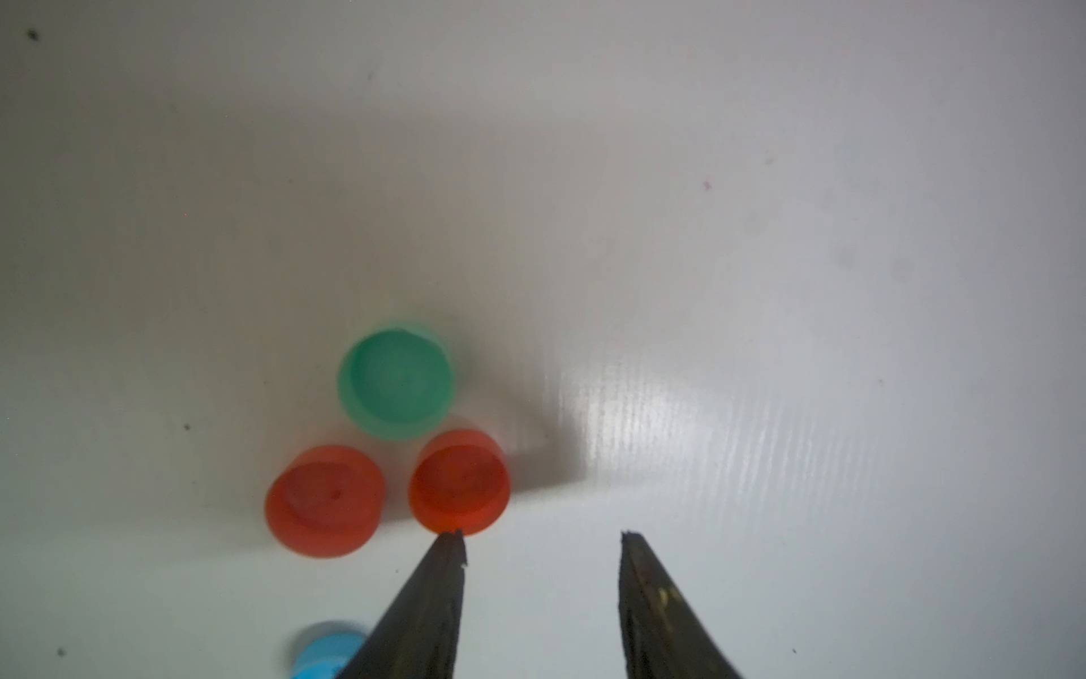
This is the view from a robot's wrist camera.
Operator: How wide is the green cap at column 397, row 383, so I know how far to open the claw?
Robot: 2.9 cm
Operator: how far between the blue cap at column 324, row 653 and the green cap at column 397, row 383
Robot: 8.2 cm
